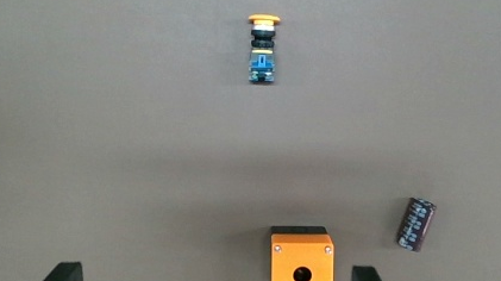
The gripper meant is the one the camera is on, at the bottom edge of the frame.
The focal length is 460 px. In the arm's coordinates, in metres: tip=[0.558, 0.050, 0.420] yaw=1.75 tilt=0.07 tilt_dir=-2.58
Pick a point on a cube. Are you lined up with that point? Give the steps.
Cube: pixel (301, 268)
Going straight down, the gripper lands at: (249, 140)
Gap right in the picture ≈ 0.062 m
Gap up in the picture ≈ -0.146 m
Picture right, in the arm's axes = (cos(yaw), sin(yaw)) = (cos(1.75), sin(1.75)) = (-0.178, 0.984)
Picture up, in the arm's axes = (-sin(yaw), cos(yaw)) = (-0.984, -0.178)
Move = gap right * picture right + gap up * picture up = 0.062 * (-0.178, 0.984) + (-0.146) * (-0.984, -0.178) = (0.133, 0.087) m
Goal = tip + move = (0.558, 0.050) + (0.133, 0.087) = (0.691, 0.137) m
Length of the move = sqrt(0.133^2 + 0.087^2) = 0.159 m
Lined up (within 0.02 m)? 0.159 >= 0.02, so no
